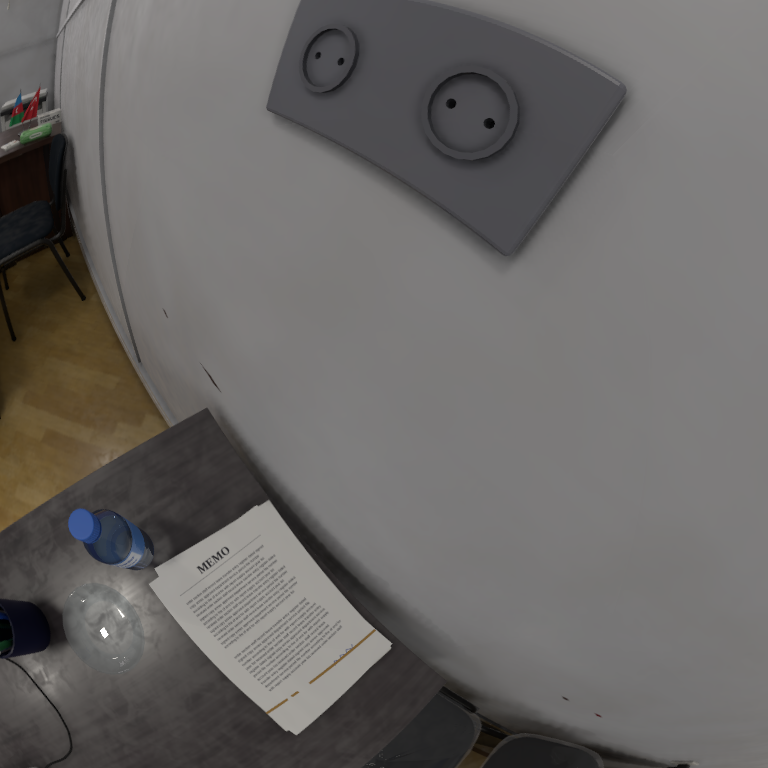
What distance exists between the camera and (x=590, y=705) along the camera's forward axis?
29.7 centimetres

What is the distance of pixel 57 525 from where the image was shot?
1.003 ft

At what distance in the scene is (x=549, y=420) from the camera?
0.523ft

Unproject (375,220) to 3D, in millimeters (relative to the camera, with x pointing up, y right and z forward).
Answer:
(87, -5, 166)

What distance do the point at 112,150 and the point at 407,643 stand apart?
4.050 ft

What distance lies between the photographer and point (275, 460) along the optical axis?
0.457 meters

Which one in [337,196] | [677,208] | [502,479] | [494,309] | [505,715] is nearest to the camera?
[677,208]

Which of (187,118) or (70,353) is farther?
(70,353)

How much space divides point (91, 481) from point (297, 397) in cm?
39.6

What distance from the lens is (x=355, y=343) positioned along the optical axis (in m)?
0.225

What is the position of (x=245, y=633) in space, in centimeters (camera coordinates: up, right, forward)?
(-34.0, -18.9, 34.7)

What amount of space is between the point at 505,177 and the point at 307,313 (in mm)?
171

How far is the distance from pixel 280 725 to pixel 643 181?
0.621 meters

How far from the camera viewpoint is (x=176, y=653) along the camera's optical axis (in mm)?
293

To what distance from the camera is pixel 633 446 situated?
133 millimetres

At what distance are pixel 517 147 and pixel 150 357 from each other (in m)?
1.028

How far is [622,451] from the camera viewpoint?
0.138m

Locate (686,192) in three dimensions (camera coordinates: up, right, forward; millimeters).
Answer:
(68, 108, 72)

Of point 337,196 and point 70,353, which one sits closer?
point 337,196

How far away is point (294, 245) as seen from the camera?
0.215 meters

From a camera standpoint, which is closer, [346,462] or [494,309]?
[494,309]

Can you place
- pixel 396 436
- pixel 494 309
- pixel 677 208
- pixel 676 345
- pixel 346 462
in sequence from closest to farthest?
pixel 677 208 → pixel 676 345 → pixel 494 309 → pixel 396 436 → pixel 346 462

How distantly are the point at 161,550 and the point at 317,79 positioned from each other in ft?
1.788
